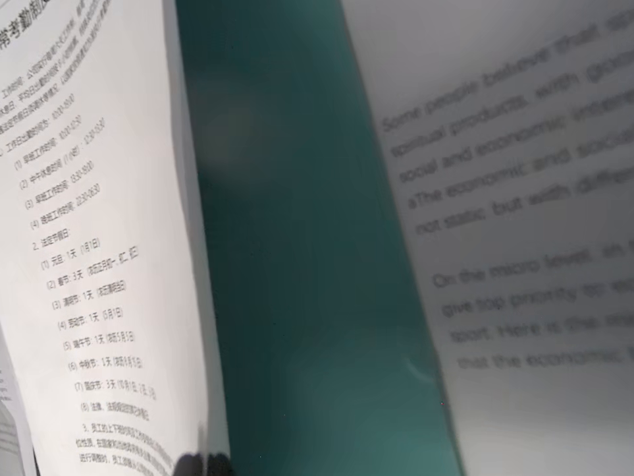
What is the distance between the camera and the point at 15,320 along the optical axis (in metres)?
0.229

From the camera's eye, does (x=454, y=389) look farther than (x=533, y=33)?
Yes

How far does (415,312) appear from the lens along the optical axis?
123mm

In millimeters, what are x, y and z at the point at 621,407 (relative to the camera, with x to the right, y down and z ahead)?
(57, 31, 106)

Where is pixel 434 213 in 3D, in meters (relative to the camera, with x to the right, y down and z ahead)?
(0.026, -0.005, 0.116)

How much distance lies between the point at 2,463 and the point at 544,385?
0.381 metres

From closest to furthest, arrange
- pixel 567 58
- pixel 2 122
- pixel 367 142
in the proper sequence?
1. pixel 567 58
2. pixel 367 142
3. pixel 2 122

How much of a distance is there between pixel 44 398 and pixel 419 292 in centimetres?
22.5

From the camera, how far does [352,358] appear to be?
0.132m

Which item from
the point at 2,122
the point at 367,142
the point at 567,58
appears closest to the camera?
the point at 567,58

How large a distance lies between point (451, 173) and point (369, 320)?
42 mm

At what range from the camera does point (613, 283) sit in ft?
0.338

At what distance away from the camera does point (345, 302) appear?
0.130m

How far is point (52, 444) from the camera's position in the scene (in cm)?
23.6

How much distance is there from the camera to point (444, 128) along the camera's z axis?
112 mm

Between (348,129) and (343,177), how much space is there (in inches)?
0.47

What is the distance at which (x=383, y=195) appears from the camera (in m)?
0.121

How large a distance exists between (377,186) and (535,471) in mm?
70

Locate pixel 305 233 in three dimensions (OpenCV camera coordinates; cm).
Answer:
(-0.5, -0.1, 13.3)

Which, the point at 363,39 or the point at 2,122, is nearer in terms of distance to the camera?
the point at 363,39

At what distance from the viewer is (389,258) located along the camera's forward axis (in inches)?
4.84

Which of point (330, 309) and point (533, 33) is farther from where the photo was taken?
point (330, 309)

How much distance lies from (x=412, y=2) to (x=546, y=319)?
0.072 m
